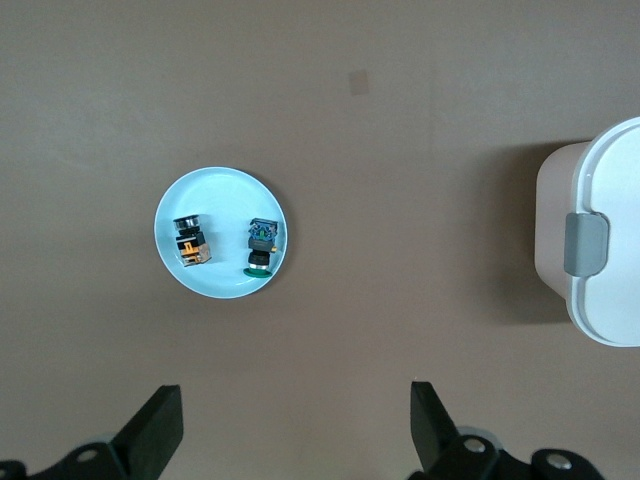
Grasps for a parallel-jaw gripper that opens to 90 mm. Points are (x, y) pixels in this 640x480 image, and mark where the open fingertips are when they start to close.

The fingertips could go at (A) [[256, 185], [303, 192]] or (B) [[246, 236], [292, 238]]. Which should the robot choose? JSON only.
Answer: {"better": "B", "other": "finger_hits_object"}

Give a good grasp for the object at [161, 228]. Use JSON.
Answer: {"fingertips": [[241, 261], [262, 293]]}

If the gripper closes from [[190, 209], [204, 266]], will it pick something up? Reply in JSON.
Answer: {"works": true}

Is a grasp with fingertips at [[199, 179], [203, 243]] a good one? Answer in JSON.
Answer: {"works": false, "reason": "finger_hits_object"}

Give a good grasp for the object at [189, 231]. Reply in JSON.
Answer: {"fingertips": [[194, 207], [198, 269]]}

